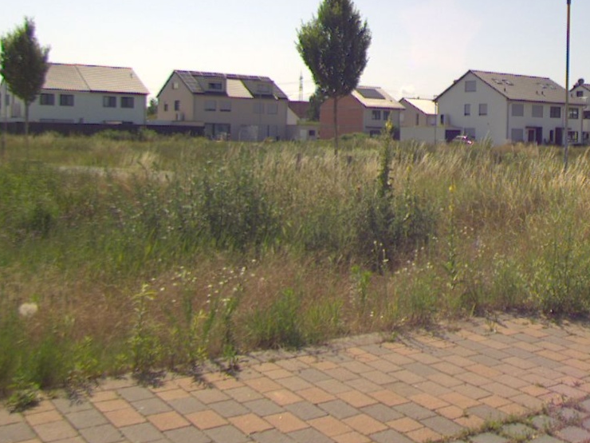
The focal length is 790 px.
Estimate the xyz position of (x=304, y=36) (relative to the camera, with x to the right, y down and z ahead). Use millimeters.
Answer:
(313, -5380, 23966)

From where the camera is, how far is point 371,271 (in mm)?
7713

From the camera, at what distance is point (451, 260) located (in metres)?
7.88

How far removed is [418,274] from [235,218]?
207cm

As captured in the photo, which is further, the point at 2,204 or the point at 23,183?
the point at 23,183

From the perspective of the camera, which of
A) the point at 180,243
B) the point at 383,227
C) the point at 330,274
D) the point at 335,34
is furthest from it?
the point at 335,34

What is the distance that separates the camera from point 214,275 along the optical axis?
22.2 feet

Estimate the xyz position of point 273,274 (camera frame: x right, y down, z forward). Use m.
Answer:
(-0.14, 0.40, 6.59)

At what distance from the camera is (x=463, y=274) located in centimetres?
689

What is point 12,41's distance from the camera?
35157 mm

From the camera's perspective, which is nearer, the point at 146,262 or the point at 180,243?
the point at 146,262

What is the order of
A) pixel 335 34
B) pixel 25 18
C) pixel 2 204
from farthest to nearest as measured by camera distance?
pixel 25 18 → pixel 335 34 → pixel 2 204

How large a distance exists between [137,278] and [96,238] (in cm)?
64

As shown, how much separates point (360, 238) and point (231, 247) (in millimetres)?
1303

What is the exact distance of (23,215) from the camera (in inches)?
642

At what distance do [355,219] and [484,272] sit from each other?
169 centimetres

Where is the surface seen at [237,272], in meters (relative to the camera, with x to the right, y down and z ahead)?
(-0.45, 0.41, 6.95)

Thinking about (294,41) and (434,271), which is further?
(294,41)

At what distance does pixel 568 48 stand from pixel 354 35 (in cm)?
665

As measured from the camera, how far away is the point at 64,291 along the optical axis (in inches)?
263

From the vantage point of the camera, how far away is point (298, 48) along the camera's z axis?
79.3 ft

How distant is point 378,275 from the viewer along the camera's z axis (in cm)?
752

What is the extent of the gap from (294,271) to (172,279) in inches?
38.6
